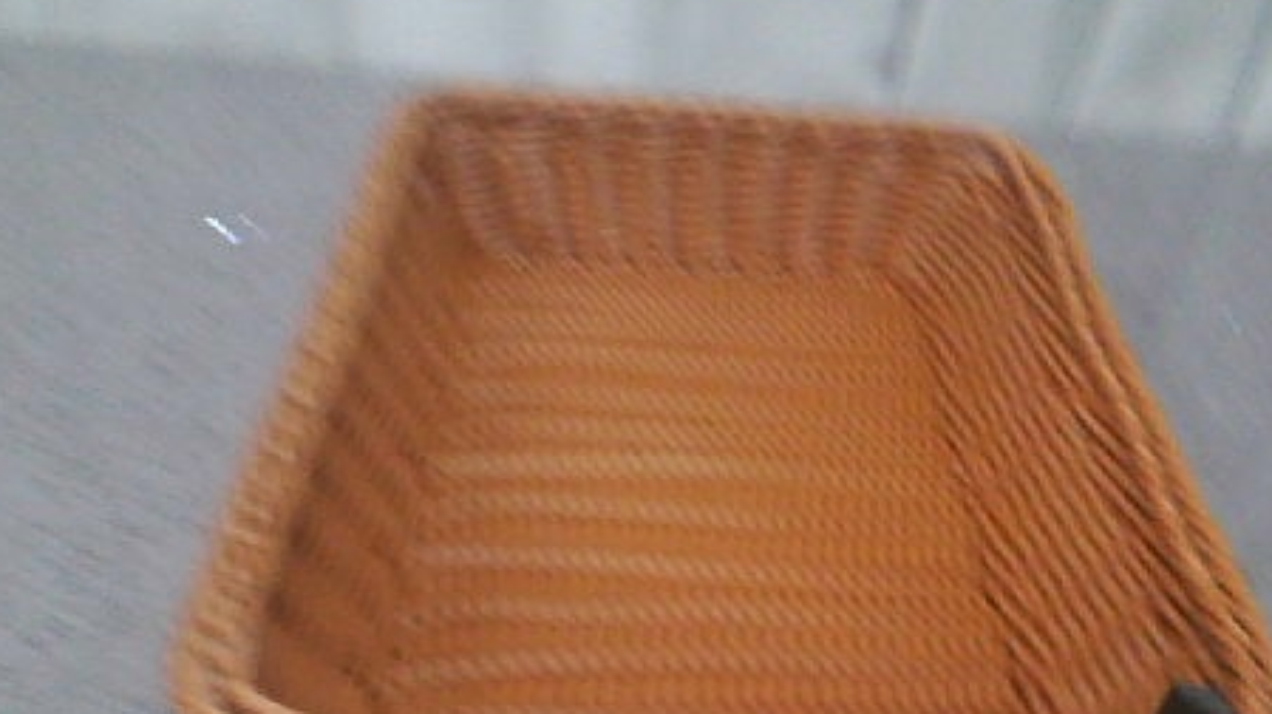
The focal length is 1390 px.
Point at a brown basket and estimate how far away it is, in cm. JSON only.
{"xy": [715, 485], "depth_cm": 43.9}
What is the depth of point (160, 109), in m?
0.627
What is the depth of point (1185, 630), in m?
0.340
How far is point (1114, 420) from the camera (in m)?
0.399
